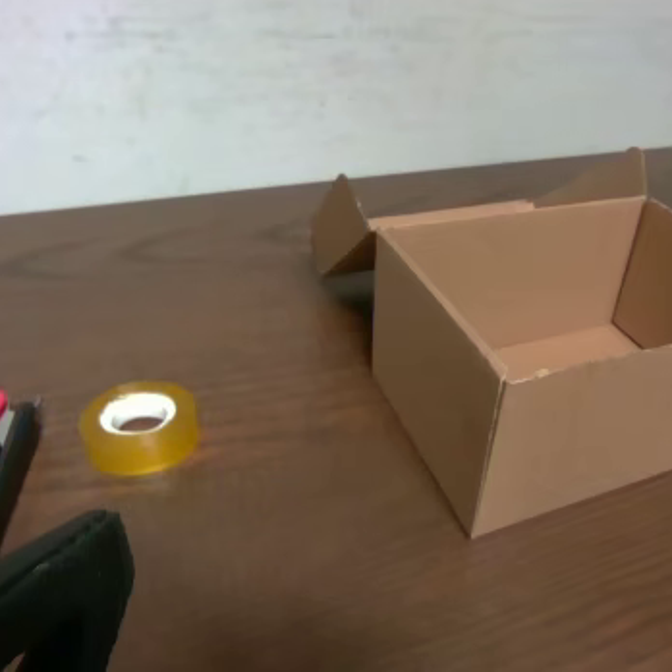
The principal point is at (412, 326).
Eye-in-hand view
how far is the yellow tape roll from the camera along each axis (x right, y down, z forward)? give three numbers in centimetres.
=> (-14.1, 6.2, 30.8)
